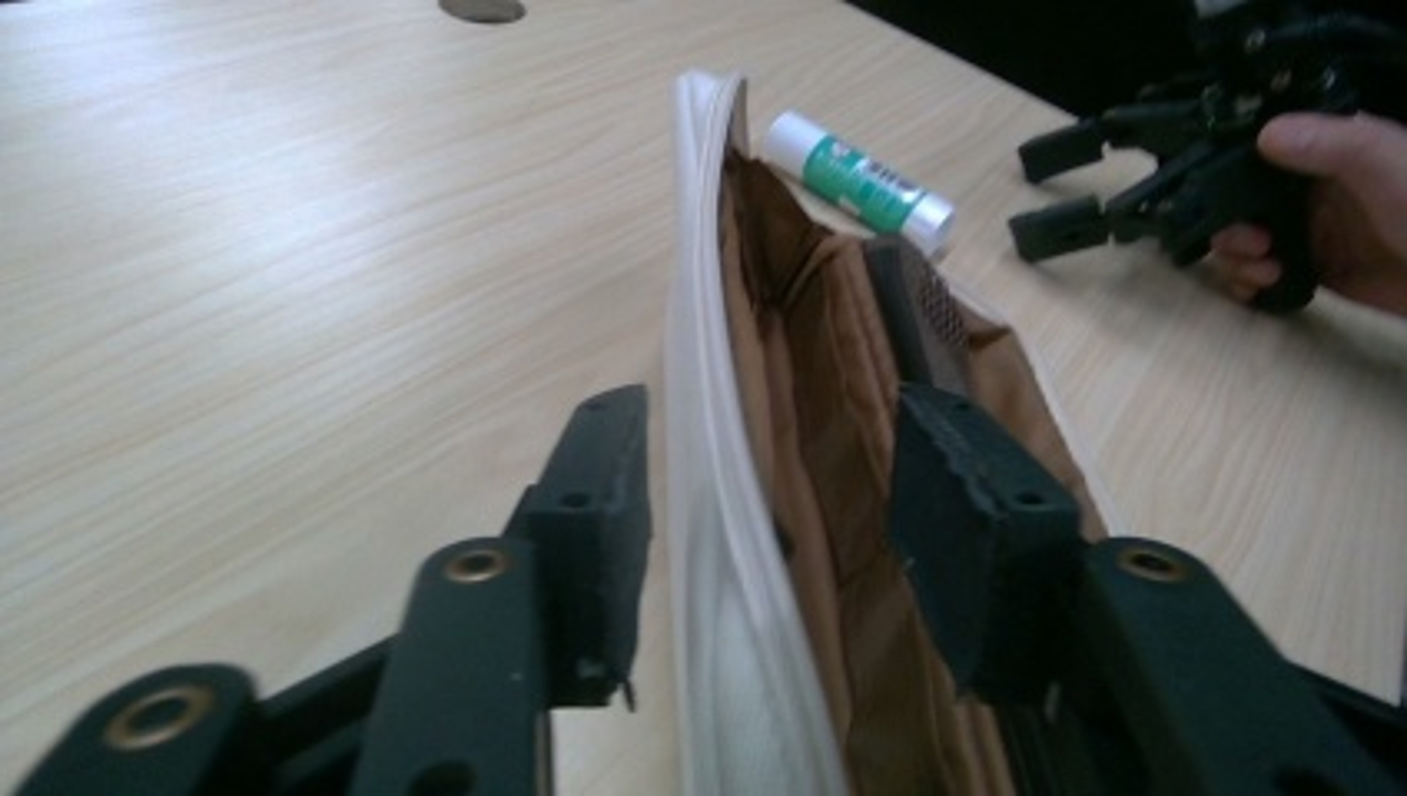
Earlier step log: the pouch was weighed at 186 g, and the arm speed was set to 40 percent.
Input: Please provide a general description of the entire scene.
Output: Two open black gripper jaws are positioned in the foreground over an open white pouch with a brown lining, which stands on a light wood-grain table. A glue stick with a green label lies beyond the pouch. At the right, a person's hand holds another black gripper device.
Input: Does the glue stick at (861, 184) have a width larger than 1 centimeter? Write 1 for yes and 0 for no.
Output: 1
Input: Along its longest axis, how long is the glue stick at (861, 184)?
Output: My estimate is 9.8 centimeters.
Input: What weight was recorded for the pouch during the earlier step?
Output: The recorded weight of the pouch was 186 g.
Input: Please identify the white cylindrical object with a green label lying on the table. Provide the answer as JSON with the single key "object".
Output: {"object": "glue stick"}
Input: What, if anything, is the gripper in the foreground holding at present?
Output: The gripper in the foreground is not holding anything, as its jaws are open.
